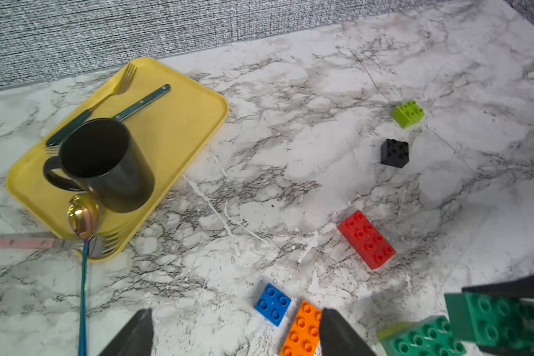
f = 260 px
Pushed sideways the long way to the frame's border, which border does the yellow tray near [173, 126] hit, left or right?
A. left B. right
B.
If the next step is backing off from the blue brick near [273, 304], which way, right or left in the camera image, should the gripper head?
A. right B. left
B.
